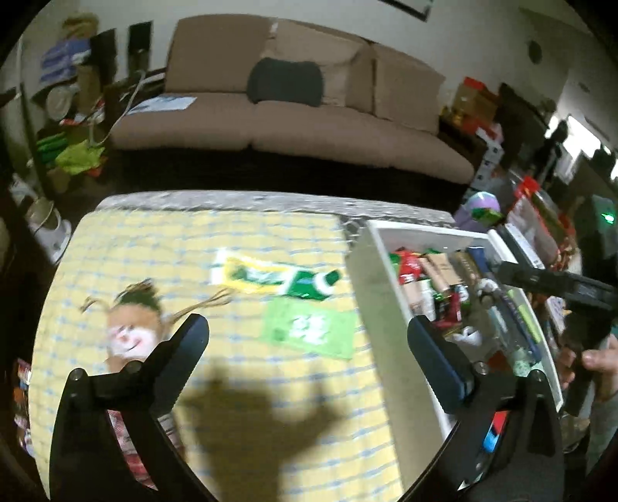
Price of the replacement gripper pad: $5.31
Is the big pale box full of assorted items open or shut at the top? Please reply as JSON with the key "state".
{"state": "open"}
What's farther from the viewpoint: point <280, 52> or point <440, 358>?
point <280, 52>
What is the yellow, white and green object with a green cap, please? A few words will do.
A tube, like toothpaste
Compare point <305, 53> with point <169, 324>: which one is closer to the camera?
point <169, 324>
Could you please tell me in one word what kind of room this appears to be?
Lounge
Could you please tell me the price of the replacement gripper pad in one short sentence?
The replacement gripper pad costs $5.31.
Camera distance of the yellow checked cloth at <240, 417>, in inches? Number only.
8.1
